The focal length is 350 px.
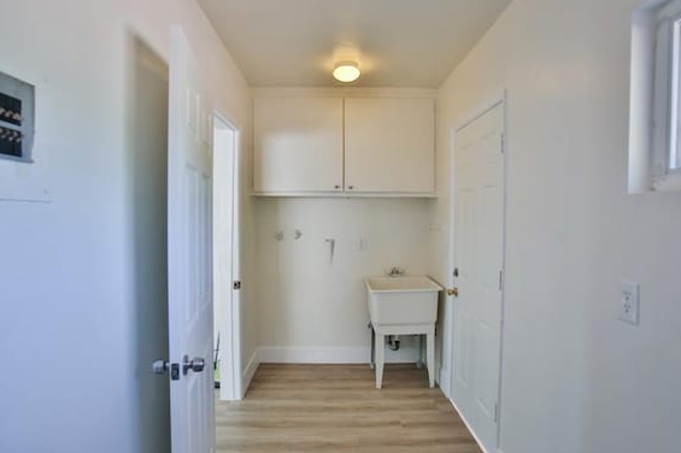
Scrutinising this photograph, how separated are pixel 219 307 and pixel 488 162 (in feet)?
7.19

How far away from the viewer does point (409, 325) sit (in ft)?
9.31

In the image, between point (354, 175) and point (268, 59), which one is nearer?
point (268, 59)

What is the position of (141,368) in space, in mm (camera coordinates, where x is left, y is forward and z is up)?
(722, 1257, -514)

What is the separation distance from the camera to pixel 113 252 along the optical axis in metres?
1.10

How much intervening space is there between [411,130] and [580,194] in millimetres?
1944

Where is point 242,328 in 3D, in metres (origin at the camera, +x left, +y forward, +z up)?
(0.78, 2.76, -0.81)

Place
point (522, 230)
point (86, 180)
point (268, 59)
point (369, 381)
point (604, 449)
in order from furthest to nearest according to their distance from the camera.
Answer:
point (369, 381) → point (268, 59) → point (522, 230) → point (604, 449) → point (86, 180)

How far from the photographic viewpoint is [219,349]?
8.76 feet

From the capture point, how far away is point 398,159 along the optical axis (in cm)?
307

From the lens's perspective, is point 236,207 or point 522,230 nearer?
point 522,230

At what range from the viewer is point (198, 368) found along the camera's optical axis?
126cm

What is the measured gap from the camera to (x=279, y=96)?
305 cm

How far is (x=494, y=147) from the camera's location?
2.01 meters

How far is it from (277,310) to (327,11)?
250cm

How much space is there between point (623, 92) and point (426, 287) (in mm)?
2311

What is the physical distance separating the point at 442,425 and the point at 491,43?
2.46m

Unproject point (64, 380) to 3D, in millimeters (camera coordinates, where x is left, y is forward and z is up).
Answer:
(698, 877, -389)

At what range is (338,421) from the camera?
2.39 metres

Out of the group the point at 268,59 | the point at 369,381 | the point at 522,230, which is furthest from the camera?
the point at 369,381

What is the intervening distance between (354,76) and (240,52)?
0.82m

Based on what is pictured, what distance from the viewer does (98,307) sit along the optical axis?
1.01m

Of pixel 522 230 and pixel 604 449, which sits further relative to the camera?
pixel 522 230
